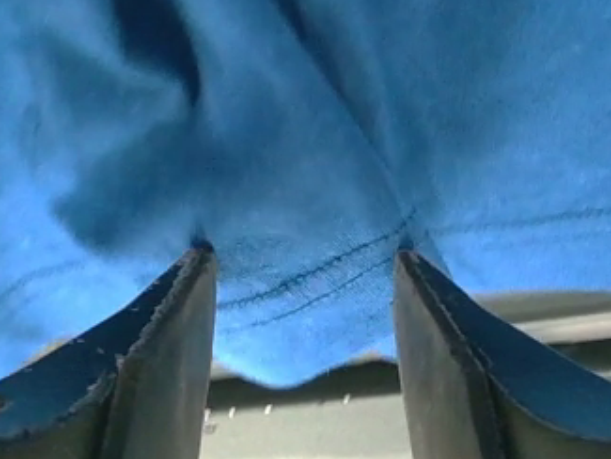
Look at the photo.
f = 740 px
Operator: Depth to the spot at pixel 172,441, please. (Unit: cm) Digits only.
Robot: 10.5
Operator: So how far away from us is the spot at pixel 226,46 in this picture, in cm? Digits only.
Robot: 12.1
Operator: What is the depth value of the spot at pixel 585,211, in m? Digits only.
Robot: 0.162
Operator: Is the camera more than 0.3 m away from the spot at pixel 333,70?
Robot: No
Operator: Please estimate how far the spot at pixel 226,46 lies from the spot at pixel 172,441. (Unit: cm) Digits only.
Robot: 6.2
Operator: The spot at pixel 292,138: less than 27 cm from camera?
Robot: Yes
